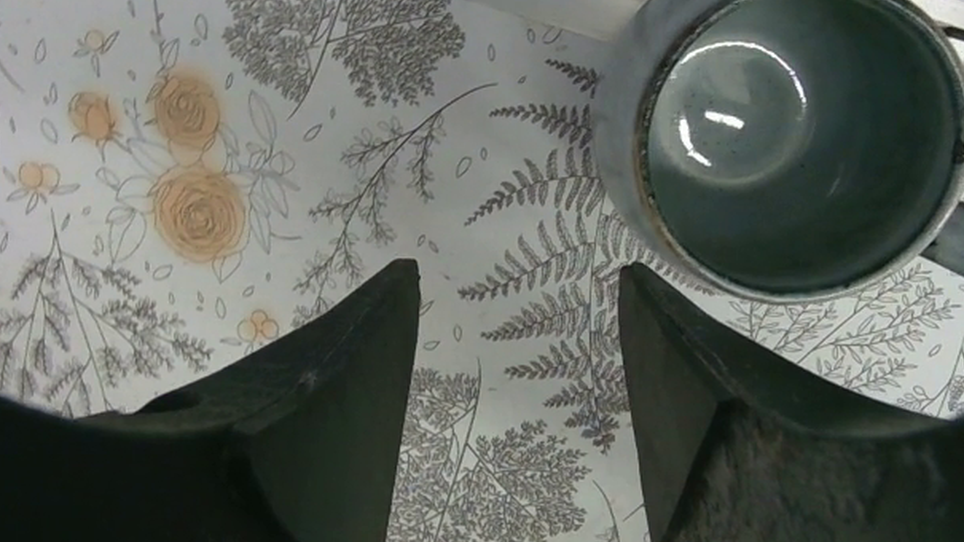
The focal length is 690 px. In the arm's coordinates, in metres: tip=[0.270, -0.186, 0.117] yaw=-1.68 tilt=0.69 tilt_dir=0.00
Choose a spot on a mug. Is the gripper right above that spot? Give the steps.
Mug: pixel (784, 110)
Going straight down, the gripper lands at: (548, 186)
Error right in the picture ≈ 0.081 m
Error up in the picture ≈ 0.029 m
Picture right, in the arm's axes = (cos(yaw), sin(yaw)) = (cos(-1.68), sin(-1.68)) = (-0.109, -0.994)
Picture up, in the arm's axes = (-sin(yaw), cos(yaw)) = (0.994, -0.109)
Move = error right * picture right + error up * picture up = 0.081 * (-0.109, -0.994) + 0.029 * (0.994, -0.109) = (0.020, -0.084) m
Target = tip + move = (0.270, -0.186) + (0.020, -0.084) = (0.290, -0.270) m
Length of the move = sqrt(0.020^2 + (-0.084)^2) = 0.086 m
Lined up (within 0.02 m)? 0.086 >= 0.02, so no
